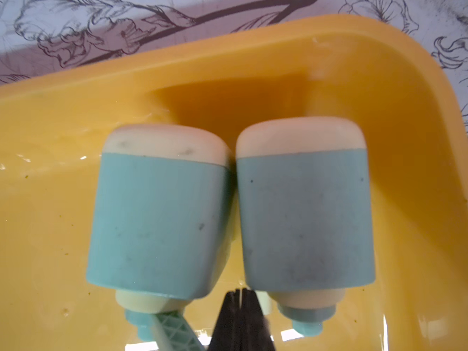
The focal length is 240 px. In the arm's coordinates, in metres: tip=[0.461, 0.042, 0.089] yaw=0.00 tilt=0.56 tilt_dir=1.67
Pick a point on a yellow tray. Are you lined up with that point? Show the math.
Yellow tray: pixel (9, 320)
Where the gripper would land: (247, 255)
Gap right in the picture ≈ -0.180 m
Gap up in the picture ≈ -0.049 m
Picture right, in the arm's axes = (cos(yaw), sin(yaw)) = (cos(0.00), sin(0.00)) = (1.000, 0.000)
Picture up, in the arm's axes = (-sin(yaw), cos(yaw)) = (0.000, 1.000)
Move = gap right * picture right + gap up * picture up = -0.180 * (1.000, 0.000) + (-0.049) * (0.000, 1.000) = (-0.180, -0.049) m
Goal = tip + move = (0.461, 0.042) + (-0.180, -0.049) = (0.281, -0.007) m
Length of the move = sqrt((-0.180)^2 + (-0.049)^2) = 0.187 m
Lined up (within 0.02 m)? 0.187 >= 0.02, so no
